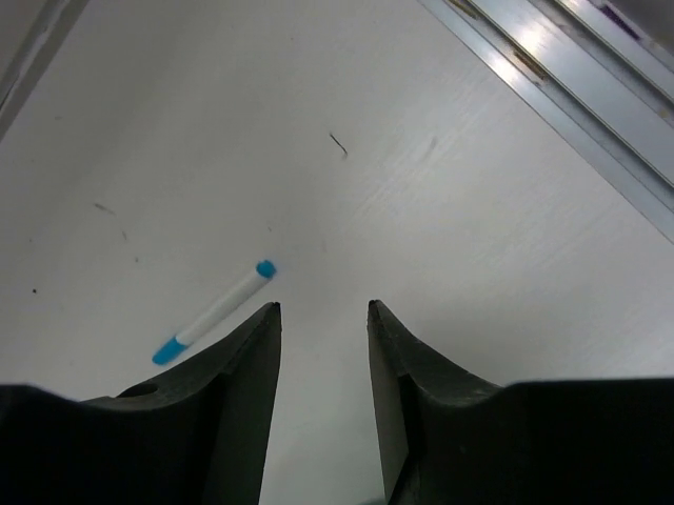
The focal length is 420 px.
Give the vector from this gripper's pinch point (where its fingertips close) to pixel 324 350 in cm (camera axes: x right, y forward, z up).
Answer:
(-0.4, 13.2, -4.5)

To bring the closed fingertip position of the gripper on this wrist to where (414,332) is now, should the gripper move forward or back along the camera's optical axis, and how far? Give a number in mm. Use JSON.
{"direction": "forward", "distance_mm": 112}

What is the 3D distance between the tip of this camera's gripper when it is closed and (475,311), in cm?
13.3

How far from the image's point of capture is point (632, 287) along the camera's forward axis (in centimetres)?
22.2

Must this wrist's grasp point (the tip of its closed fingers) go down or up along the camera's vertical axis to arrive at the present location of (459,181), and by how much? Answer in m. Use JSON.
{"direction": "up", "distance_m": 0.063}

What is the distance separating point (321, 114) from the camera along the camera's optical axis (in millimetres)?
271

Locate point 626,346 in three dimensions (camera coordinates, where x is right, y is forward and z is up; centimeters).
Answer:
(15.7, 22.5, -5.0)

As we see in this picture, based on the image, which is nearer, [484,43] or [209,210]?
[484,43]

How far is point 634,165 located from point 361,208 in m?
0.153

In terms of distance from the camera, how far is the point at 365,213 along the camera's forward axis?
26.6 cm

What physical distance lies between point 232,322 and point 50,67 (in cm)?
26.3

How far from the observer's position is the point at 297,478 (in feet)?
0.965

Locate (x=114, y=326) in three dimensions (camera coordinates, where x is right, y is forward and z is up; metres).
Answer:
(-0.184, 0.338, -0.058)

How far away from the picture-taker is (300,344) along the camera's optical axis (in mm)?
286

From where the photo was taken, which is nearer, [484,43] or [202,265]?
[484,43]

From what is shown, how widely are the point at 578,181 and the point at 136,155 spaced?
30.5 centimetres

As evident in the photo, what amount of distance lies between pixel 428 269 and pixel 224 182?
0.154m

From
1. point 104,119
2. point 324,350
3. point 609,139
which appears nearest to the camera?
point 609,139

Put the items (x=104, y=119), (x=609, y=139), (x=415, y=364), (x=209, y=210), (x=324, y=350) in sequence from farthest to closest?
(x=104, y=119), (x=209, y=210), (x=324, y=350), (x=609, y=139), (x=415, y=364)

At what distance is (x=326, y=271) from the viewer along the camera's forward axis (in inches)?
10.88

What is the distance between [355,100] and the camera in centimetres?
26.3

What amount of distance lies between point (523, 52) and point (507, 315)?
15.2 cm

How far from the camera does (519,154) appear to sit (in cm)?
23.5

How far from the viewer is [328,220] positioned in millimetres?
274

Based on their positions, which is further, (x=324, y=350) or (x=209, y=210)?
(x=209, y=210)

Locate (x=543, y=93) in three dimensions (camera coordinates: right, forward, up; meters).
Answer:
(0.115, 0.233, 0.092)

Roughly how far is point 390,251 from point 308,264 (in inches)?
2.22
